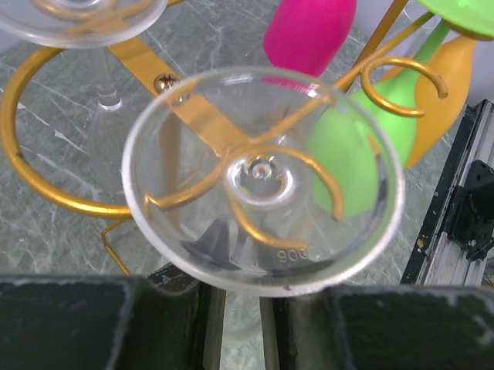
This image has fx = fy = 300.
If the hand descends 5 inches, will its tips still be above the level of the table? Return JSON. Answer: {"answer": true}
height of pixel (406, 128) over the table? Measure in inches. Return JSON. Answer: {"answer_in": 10.6}
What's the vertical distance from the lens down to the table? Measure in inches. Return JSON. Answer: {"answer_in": 16.5}
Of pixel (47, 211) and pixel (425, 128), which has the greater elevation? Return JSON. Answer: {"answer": "pixel (425, 128)"}
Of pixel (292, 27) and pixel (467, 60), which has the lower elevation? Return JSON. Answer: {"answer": "pixel (292, 27)"}
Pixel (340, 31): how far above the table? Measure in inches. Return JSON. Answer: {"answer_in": 9.3}
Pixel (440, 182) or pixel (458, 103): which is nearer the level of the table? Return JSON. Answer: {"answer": "pixel (440, 182)"}
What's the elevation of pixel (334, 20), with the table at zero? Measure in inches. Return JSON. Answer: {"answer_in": 9.7}
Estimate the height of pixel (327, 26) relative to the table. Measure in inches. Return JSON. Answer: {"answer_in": 9.5}
